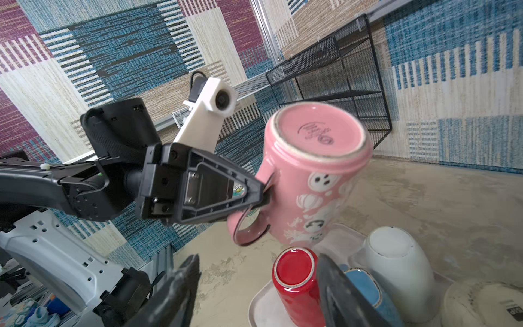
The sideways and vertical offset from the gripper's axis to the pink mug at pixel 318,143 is 2 inches right and 1 inch up.
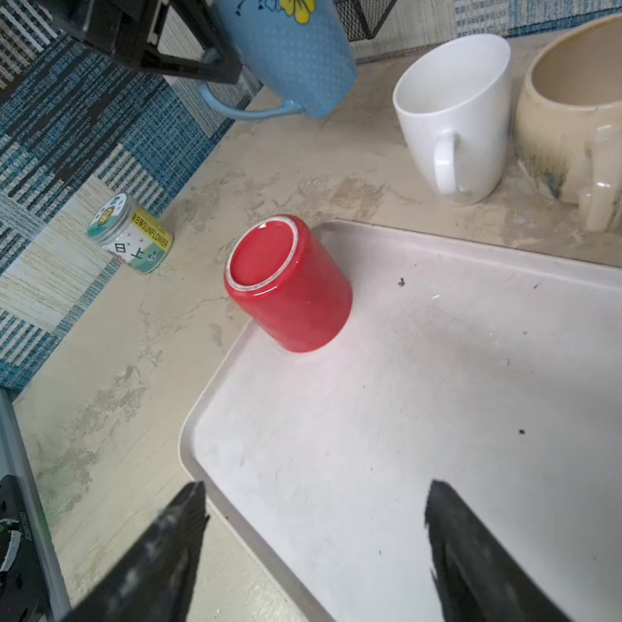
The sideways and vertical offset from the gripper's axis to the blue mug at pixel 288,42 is 1 inch left and 5 inches up.
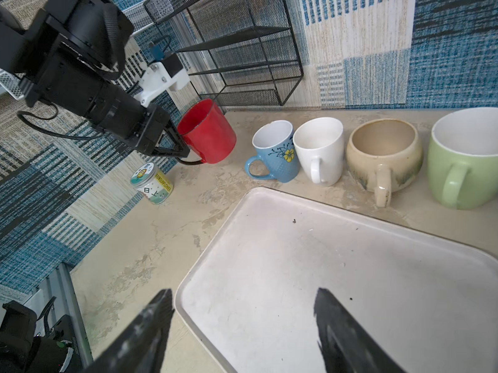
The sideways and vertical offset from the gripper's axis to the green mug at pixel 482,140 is 12 inches right and 1 inch up.
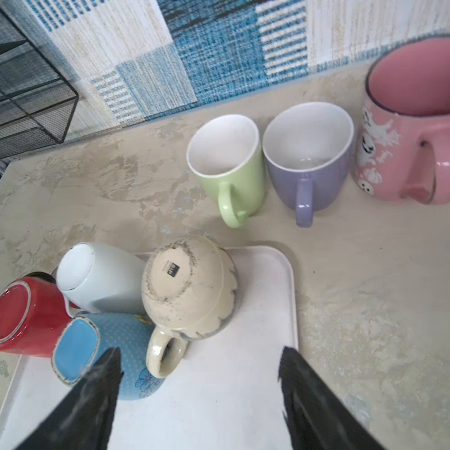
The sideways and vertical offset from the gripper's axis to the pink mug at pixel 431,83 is 8 inches right and 4 inches up.
